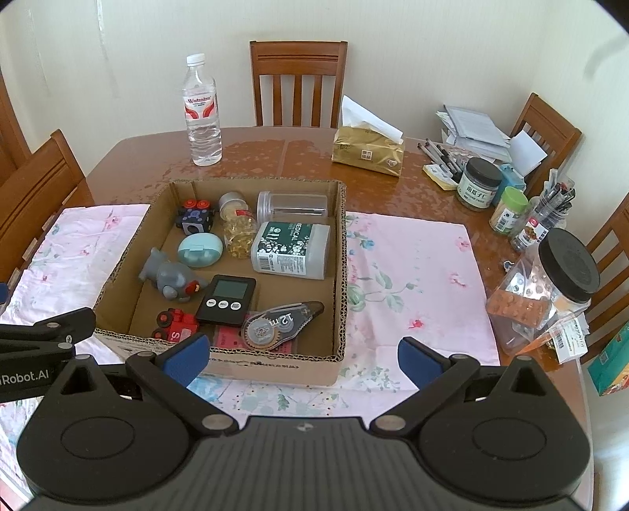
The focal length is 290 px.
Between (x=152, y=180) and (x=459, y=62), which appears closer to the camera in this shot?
(x=152, y=180)

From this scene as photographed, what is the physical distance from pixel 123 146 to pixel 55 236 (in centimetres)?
32.5

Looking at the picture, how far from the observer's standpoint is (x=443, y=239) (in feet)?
1.350

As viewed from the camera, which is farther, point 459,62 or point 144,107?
point 144,107

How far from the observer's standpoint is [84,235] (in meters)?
0.402

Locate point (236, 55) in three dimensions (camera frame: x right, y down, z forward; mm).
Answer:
(-288, -893, 956)

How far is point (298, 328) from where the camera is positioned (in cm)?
28.6

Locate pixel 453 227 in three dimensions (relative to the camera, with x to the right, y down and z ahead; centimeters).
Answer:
(24.0, -6.9, 42.8)

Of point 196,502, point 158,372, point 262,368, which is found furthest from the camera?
point 262,368

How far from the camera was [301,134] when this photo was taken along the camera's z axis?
0.602 metres

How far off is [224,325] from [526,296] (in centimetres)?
36.0

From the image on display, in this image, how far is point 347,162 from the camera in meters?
0.518

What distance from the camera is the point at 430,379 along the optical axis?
0.329 feet

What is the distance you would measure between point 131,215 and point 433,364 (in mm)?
493

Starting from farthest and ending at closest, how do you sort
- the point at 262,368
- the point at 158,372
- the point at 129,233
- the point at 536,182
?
the point at 536,182
the point at 129,233
the point at 262,368
the point at 158,372

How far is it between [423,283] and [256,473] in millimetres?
360

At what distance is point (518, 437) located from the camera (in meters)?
0.042

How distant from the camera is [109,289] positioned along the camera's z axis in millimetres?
263

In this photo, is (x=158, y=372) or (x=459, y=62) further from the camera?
(x=459, y=62)

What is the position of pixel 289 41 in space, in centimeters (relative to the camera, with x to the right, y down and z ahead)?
(-6.5, -89.8, 89.2)

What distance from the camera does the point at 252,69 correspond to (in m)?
0.969

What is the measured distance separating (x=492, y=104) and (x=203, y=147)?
4.354 ft

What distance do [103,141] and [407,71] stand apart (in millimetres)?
1596
